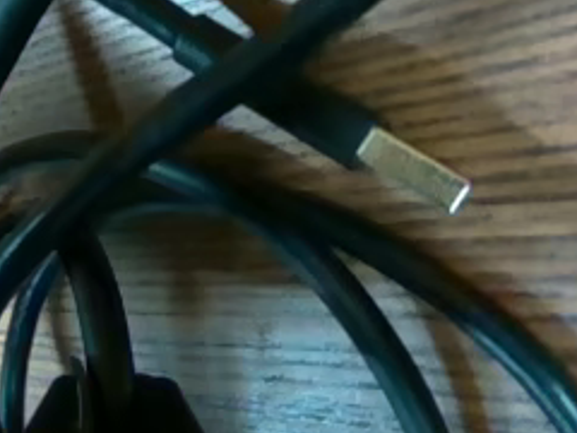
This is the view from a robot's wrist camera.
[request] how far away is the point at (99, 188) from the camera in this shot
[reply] approximately 9.8 centimeters
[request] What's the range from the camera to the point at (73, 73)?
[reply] approximately 13.0 centimeters
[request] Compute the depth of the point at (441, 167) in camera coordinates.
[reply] approximately 10.5 centimeters
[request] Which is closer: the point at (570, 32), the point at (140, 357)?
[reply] the point at (570, 32)
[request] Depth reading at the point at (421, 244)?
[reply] approximately 11.1 centimeters
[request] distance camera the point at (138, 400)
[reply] approximately 8.8 centimeters
